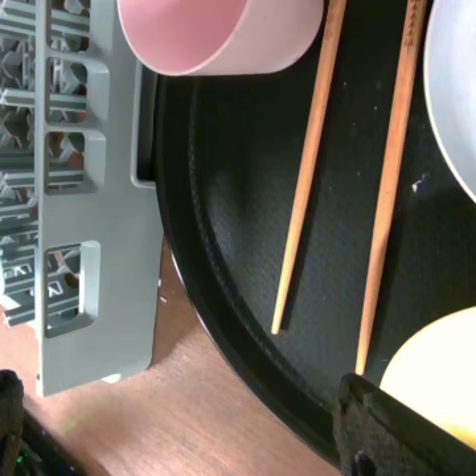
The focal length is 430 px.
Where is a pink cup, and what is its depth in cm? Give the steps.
Pixel: (193, 37)
Endpoints: (127, 37), (314, 37)
Span in pixels = 314 − 127 = 187 px
Real span ≈ 9.5 cm
Distance from the camera = focal length × real span / span in pixels = 430 × 9.5 / 187 = 21.8 cm
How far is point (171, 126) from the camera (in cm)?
28.6
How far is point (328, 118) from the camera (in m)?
0.228
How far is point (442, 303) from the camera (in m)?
0.206
